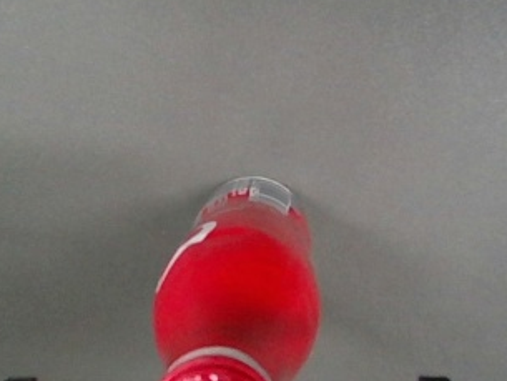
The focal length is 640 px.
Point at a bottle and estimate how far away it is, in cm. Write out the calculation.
Position in the image: (238, 301)
Opposite edges: (157, 338), (308, 354)
Apparent size = √((308 - 157)² + (354 - 338)²) = 152 px
True size ≈ 4.3 cm
Distance from the camera = focal length × true size / apparent size = 640 × 4.3 / 152 = 18.1 cm
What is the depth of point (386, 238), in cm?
30.1
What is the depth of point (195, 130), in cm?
29.4
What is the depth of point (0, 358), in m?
0.309
